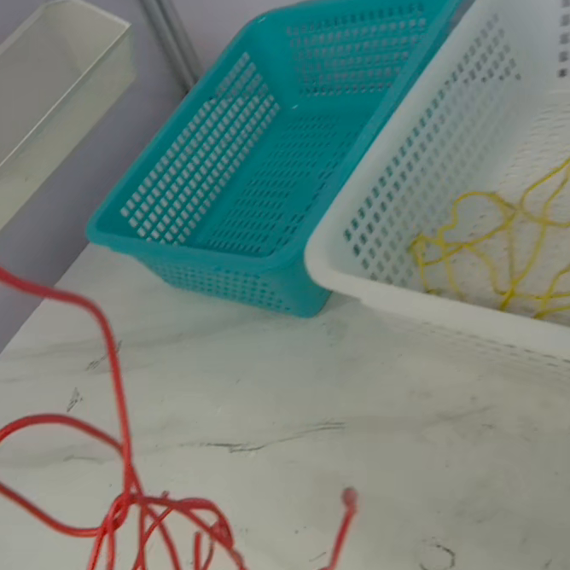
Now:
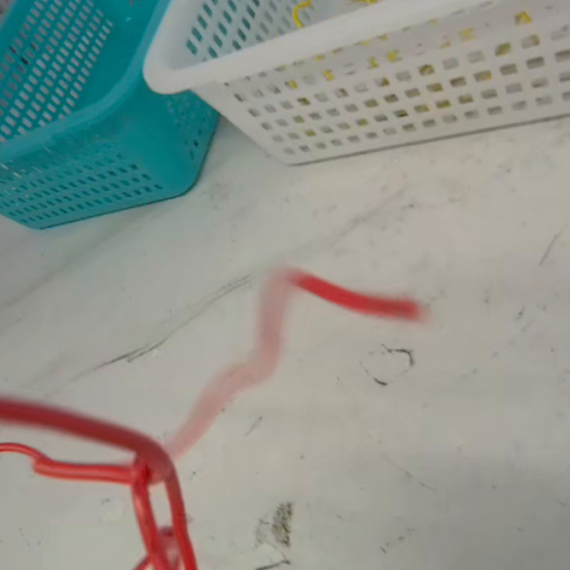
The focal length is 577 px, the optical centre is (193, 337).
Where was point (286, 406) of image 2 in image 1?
[346, 552]
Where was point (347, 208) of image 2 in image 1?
[439, 401]
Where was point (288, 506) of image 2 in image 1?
out of view
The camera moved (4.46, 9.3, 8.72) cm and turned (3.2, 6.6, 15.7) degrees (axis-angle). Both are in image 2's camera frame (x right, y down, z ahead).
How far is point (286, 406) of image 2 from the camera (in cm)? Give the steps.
Same point in image 1: (346, 552)
Lens distortion: small, but non-square pixels can throw off triangulation
Depth by eye ≈ 29.0 cm
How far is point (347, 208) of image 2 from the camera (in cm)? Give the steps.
Same point in image 1: (439, 401)
Lens distortion: small, but non-square pixels can throw off triangulation
Depth by eye ≈ 33.4 cm
